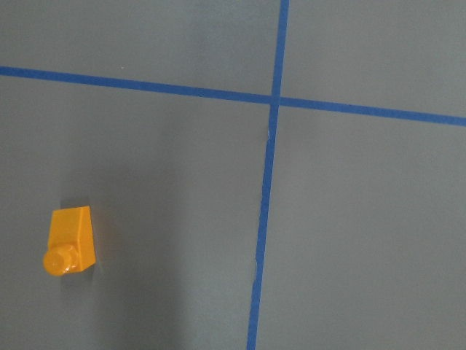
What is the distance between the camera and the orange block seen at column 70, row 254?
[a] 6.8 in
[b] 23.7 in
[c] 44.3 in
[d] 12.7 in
[d] 12.7 in
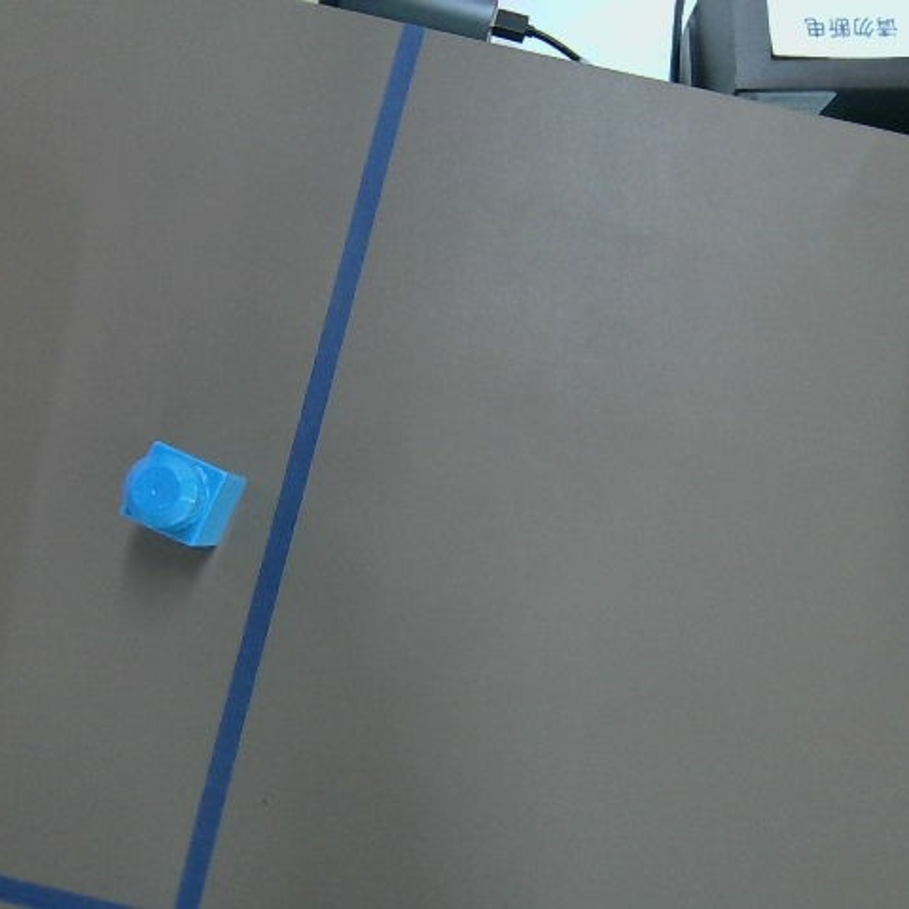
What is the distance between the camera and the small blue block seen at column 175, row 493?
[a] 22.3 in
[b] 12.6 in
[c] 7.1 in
[b] 12.6 in
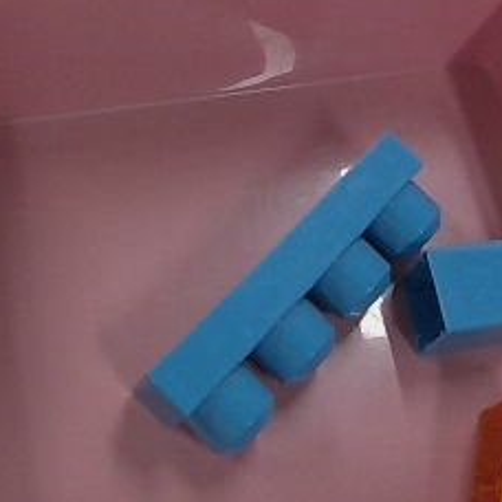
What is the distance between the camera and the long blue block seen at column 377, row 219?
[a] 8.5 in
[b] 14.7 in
[b] 14.7 in
